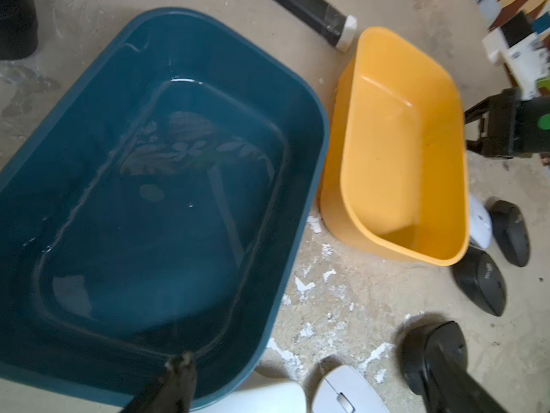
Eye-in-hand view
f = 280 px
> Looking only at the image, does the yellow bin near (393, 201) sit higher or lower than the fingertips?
In the image, the yellow bin near (393, 201) appears higher than the fingertips.
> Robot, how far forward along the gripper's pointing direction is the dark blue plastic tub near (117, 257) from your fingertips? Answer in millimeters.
Roughly 109 millimeters.
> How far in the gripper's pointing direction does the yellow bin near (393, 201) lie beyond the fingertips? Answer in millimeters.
252 millimeters from the fingertips.
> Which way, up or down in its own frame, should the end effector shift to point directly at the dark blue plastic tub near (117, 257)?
The gripper should go down.
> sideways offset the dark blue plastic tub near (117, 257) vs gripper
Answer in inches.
Should be 5.8 inches left.
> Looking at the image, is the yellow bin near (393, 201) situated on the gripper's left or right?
Right.
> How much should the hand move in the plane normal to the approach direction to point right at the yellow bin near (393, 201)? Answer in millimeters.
Go 95 millimeters right and 65 millimeters down.
